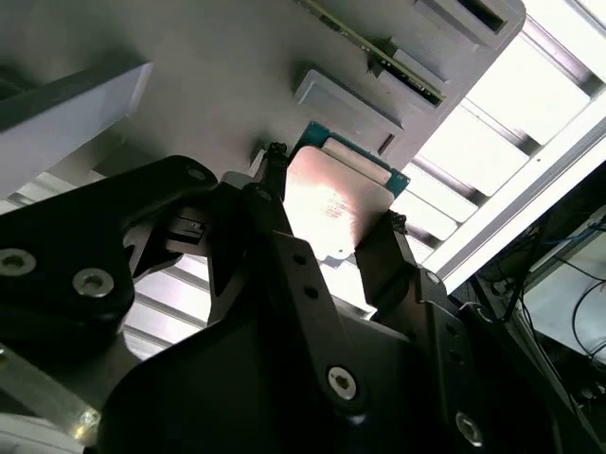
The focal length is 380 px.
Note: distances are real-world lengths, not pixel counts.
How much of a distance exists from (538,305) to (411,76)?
4.433 ft

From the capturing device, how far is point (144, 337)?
0.311 meters

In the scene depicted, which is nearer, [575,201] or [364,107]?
[364,107]

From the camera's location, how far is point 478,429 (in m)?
0.067

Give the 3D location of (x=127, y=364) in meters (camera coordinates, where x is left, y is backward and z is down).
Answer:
(0.030, -0.064, 0.024)

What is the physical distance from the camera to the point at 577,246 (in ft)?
3.586

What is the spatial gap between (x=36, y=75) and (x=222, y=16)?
4.05 inches

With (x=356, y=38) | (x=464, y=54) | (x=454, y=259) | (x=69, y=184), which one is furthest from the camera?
(x=454, y=259)

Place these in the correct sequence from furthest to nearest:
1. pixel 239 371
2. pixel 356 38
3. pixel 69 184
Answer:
pixel 69 184, pixel 356 38, pixel 239 371

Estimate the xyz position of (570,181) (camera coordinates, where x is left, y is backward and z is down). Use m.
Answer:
(-0.160, -0.221, -0.026)

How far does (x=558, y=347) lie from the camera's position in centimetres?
145.8

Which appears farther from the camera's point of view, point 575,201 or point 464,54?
point 575,201

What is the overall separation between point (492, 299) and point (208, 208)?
130.1 cm

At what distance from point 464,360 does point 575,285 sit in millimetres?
1388

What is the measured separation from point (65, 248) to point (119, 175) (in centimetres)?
2.9

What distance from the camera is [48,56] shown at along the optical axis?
18.6 centimetres

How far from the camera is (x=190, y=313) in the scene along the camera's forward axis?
0.293 m

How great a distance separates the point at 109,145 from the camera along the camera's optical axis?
0.692 feet

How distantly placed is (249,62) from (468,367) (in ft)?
0.537

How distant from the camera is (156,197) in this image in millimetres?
91

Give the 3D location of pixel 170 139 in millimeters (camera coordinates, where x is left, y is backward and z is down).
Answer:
(72, -208, -48)

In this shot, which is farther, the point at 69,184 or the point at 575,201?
the point at 575,201

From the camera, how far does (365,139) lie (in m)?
0.193
